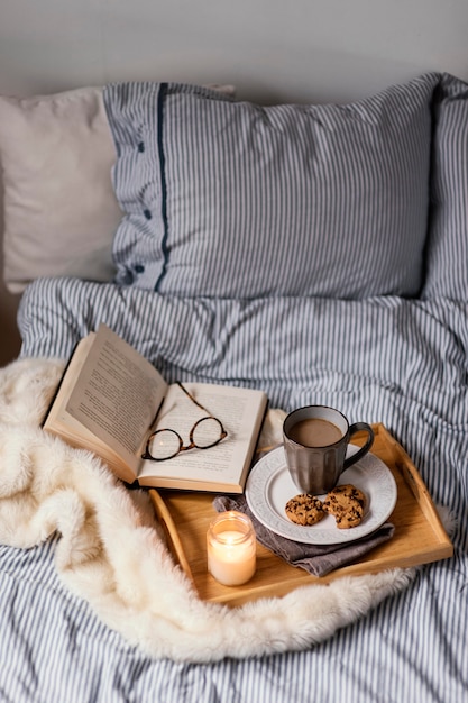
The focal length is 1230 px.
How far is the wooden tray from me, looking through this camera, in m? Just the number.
1.64

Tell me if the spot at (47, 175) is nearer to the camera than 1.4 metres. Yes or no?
No

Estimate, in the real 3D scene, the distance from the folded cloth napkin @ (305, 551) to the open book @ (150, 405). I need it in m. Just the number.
0.38

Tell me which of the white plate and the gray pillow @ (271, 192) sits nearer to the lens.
white plate

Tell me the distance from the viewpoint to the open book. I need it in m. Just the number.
1.91

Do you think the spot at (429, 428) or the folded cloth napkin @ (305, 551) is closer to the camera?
folded cloth napkin @ (305, 551)

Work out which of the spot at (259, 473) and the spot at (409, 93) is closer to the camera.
spot at (259, 473)

